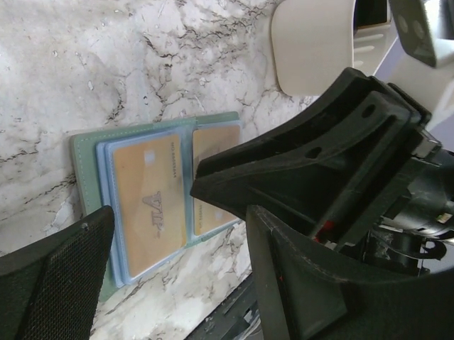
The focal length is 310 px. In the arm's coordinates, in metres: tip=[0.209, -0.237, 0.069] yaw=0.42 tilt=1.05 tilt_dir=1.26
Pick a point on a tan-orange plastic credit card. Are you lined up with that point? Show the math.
Tan-orange plastic credit card: pixel (148, 177)
Going straight down, the gripper lands at: (118, 196)
Error right in the picture ≈ 0.023 m
Error up in the picture ≈ 0.008 m
Picture right, in the arm's axes = (cos(yaw), sin(yaw)) = (cos(0.42), sin(0.42)) = (0.913, 0.408)
Picture up, in the arm's axes = (-sin(yaw), cos(yaw)) = (-0.408, 0.913)
Move = error right * picture right + error up * picture up = 0.023 * (0.913, 0.408) + 0.008 * (-0.408, 0.913) = (0.018, 0.017) m
New position = tip + move = (0.209, -0.237) + (0.018, 0.017) = (0.227, -0.220) m
Length of the move = sqrt(0.018^2 + 0.017^2) = 0.025 m
Lined up (within 0.02 m)? 0.025 >= 0.02, so no
